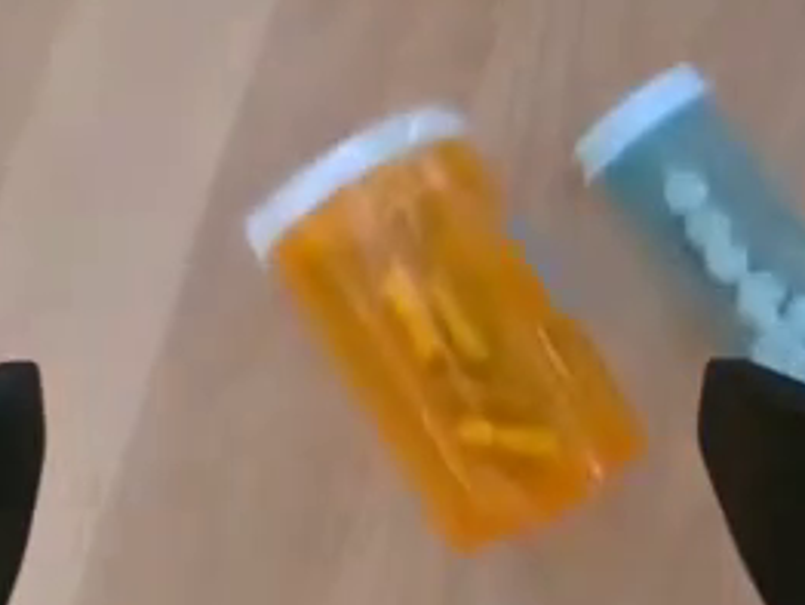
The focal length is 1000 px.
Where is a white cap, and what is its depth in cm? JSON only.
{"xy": [671, 90], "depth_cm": 17.4}
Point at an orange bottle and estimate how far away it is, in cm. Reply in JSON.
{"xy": [480, 379], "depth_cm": 15.6}
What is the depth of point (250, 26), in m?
0.219
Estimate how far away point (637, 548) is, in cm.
18.1
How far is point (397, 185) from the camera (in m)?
0.161
